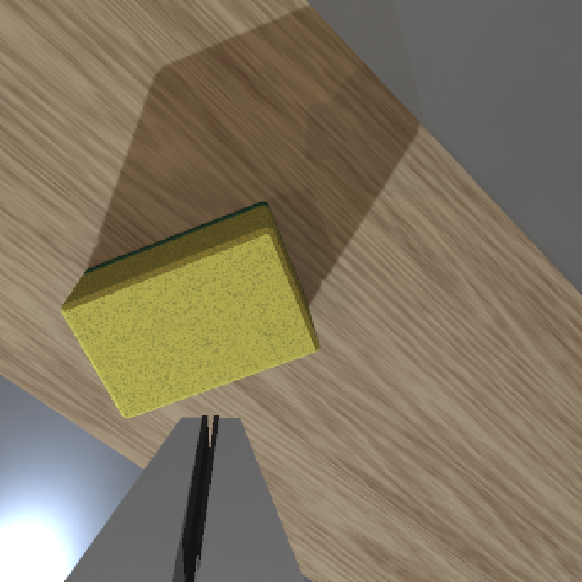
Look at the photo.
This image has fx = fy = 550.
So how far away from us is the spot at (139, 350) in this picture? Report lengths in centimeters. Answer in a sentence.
In this image, the depth of the spot at (139, 350) is roughly 21.5 cm.
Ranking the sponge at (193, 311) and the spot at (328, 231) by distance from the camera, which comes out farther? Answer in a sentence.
Looking at the sponge at (193, 311) and the spot at (328, 231), the one further back is the spot at (328, 231).
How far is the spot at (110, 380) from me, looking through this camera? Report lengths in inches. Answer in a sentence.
The depth of the spot at (110, 380) is 8.6 in.
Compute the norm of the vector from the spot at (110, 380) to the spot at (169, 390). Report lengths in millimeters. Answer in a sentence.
A string stretched from the spot at (110, 380) to the spot at (169, 390) would measure 24 mm.
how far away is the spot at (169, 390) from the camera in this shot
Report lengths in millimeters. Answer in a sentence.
In camera coordinates, the spot at (169, 390) has a depth of 224 mm.
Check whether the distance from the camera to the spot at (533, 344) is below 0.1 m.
no
